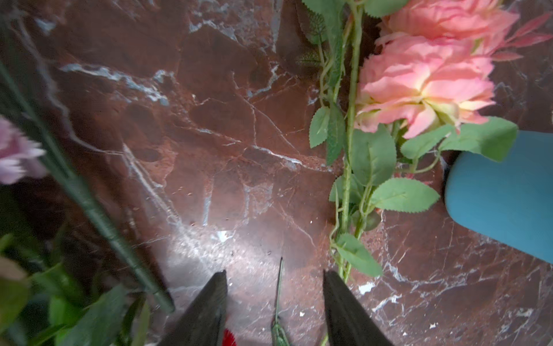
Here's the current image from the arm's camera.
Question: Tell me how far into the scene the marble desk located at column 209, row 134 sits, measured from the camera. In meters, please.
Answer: Around 0.137m.

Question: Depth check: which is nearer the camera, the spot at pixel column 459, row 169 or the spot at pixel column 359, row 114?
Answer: The spot at pixel column 359, row 114.

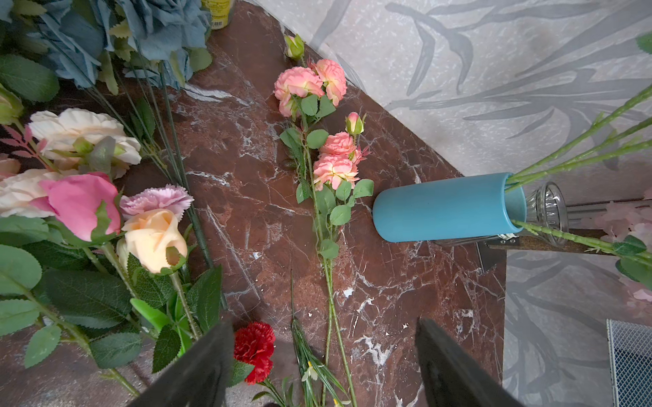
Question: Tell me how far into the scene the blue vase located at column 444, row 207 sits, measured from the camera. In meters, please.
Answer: Around 0.325m.

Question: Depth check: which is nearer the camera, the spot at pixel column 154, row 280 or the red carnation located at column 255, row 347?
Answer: The spot at pixel column 154, row 280.

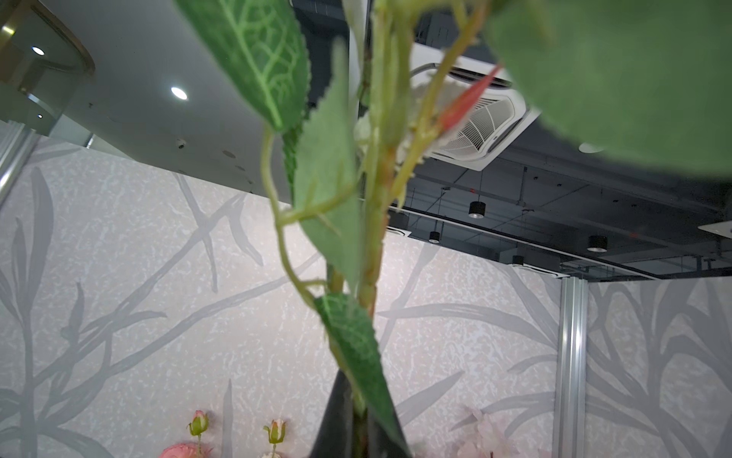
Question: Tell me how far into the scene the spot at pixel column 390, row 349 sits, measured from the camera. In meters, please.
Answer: Around 0.526m.

